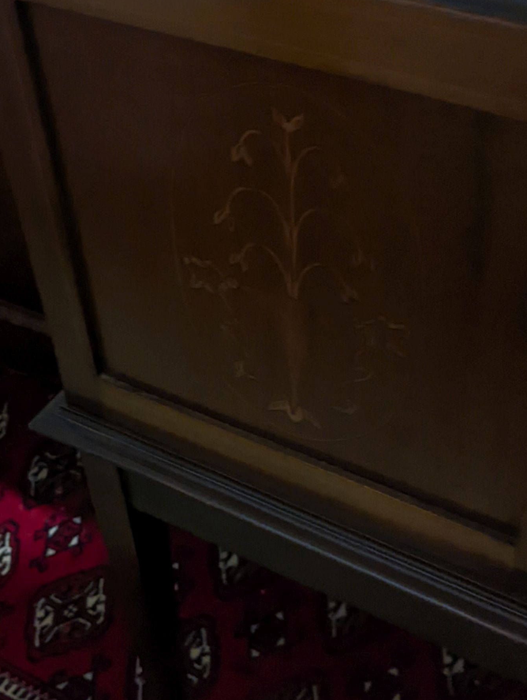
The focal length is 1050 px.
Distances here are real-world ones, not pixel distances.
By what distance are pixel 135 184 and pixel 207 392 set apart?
172mm

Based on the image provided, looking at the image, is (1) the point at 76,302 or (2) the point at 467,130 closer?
(2) the point at 467,130

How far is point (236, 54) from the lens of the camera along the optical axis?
1.78 ft

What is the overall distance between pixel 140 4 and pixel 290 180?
0.40 feet

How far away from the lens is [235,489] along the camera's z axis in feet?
2.57

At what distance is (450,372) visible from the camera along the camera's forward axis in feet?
2.00

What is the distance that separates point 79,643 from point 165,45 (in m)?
0.98

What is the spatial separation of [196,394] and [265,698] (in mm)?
668

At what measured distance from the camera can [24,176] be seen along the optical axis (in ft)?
2.25

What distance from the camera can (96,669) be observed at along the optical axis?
1318 mm

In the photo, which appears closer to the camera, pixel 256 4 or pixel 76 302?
pixel 256 4

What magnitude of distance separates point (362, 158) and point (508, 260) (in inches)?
3.5

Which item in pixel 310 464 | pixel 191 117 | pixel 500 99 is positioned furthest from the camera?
pixel 310 464

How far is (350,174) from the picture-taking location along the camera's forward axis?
0.55 m

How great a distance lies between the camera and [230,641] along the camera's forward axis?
1357mm

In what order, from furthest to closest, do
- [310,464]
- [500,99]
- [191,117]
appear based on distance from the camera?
1. [310,464]
2. [191,117]
3. [500,99]

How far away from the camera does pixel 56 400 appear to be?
856 millimetres

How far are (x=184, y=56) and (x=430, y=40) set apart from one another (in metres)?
0.15

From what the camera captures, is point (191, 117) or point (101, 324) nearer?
point (191, 117)

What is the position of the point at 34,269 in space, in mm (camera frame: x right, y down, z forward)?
(-166, -58, 747)

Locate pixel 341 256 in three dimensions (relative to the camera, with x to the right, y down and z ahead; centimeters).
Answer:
(4, -5, 60)

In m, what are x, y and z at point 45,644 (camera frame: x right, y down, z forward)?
(-0.29, 0.39, 1.35)

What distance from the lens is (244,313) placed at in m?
0.68
